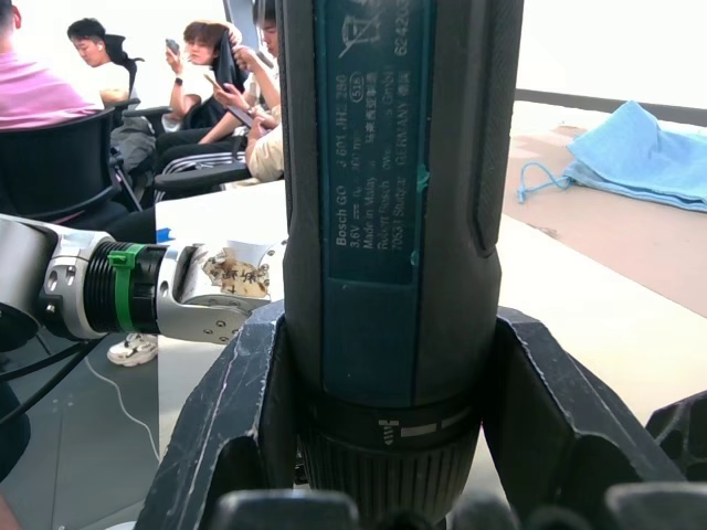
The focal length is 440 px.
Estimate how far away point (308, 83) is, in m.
0.059
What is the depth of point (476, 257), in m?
0.063
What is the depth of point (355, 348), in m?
0.066
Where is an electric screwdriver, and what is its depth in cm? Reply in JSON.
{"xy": [399, 88], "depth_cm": 5.6}
